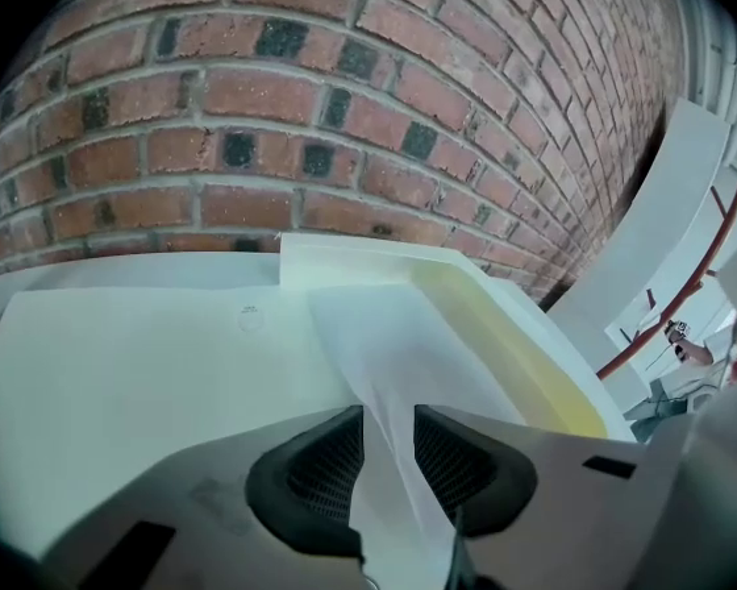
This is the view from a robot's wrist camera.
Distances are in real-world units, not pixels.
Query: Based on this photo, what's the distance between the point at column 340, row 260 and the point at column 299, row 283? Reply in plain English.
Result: About 4.6 cm apart.
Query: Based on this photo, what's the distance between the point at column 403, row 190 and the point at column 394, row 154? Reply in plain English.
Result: About 4.8 cm apart.
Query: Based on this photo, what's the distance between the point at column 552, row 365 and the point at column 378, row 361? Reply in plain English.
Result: About 15.6 cm apart.
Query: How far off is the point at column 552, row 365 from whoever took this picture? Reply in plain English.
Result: 12.8 cm, roughly.
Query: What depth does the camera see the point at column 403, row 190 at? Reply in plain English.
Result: 24.7 cm, roughly.
